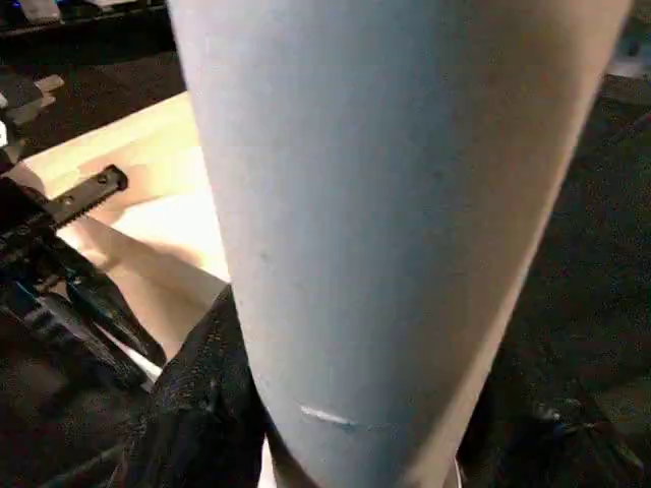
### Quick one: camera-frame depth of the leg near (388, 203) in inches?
1.7 inches

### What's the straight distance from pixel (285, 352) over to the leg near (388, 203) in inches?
1.2 inches

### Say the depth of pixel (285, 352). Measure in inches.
2.4 inches

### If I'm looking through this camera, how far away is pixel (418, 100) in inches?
1.4 inches

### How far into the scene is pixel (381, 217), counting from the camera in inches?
1.7 inches

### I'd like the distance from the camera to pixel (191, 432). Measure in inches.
2.5 inches

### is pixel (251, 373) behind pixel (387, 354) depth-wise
Yes

